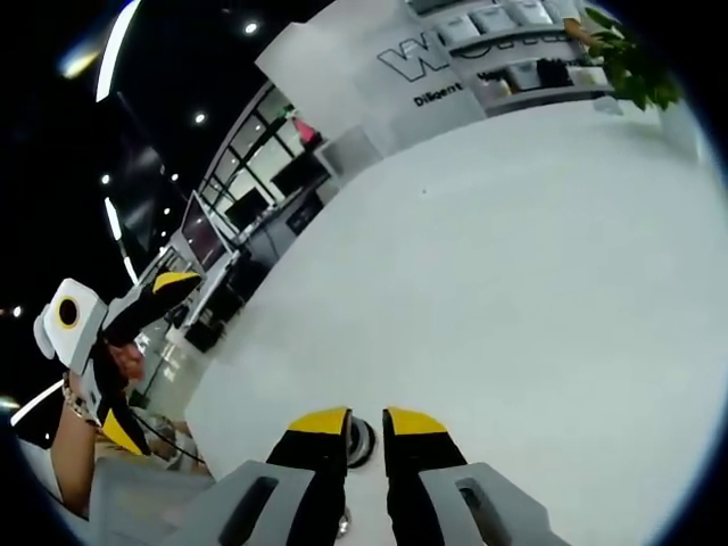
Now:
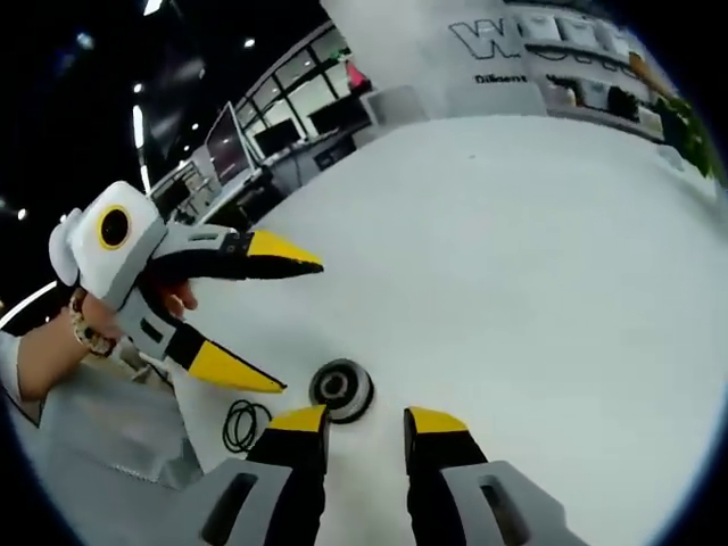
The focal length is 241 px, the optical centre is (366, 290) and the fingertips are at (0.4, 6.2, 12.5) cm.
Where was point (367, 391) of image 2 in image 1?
[369, 438]
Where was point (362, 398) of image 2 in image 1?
[364, 444]
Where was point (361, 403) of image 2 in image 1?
[365, 448]
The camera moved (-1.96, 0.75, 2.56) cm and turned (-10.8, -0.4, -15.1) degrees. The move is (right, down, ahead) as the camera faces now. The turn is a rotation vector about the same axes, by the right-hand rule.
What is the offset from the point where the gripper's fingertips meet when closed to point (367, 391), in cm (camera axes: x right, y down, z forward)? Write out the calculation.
In image 1: (369, 438)
Lens distortion: too large to triangulate
Depth ≈ 14.5 cm
Right of the camera ≈ 0.1 cm
Down from the camera ≈ 6.5 cm
Offset = (right, down, depth) - fingertips = (0.1, 6.5, 14.5) - (0.4, 6.2, 12.5) = (-0.3, 0.3, 2.0) cm
If I closed now, would that point be between the fingertips? no
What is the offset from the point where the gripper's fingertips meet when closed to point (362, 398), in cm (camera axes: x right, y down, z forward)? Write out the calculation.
In image 1: (364, 444)
Lens distortion: too large to triangulate
Depth ≈ 13.3 cm
Right of the camera ≈ -0.3 cm
Down from the camera ≈ 6.4 cm
Offset = (right, down, depth) - fingertips = (-0.3, 6.4, 13.3) - (0.4, 6.2, 12.5) = (-0.7, 0.2, 0.8) cm
If I closed now, would that point be between the fingertips? maybe
